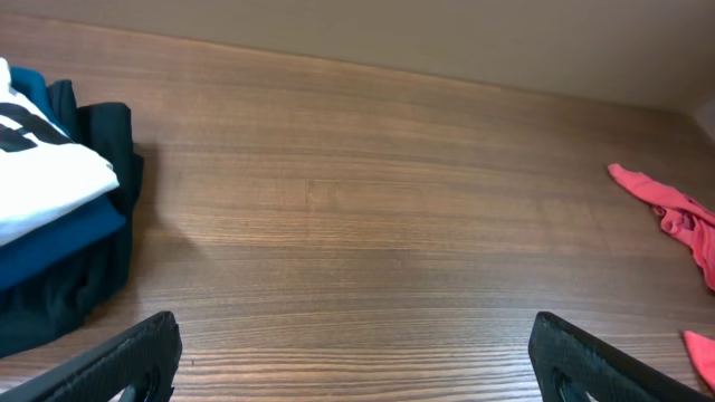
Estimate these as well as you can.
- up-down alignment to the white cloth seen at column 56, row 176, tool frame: down 3 cm
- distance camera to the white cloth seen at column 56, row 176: 28 cm
